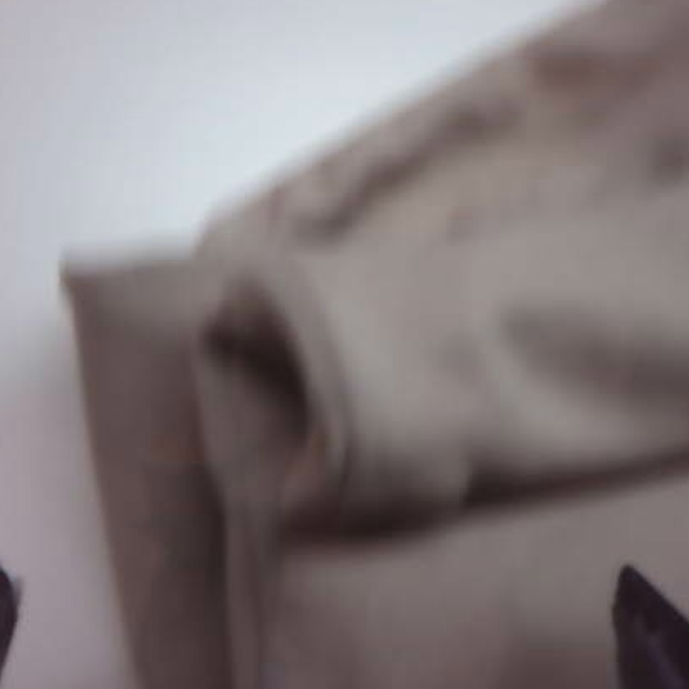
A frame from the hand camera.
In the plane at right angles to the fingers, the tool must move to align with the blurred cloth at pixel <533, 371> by 3.4 cm right and 0.8 cm up.
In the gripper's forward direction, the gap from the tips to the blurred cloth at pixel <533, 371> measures 3.7 cm.
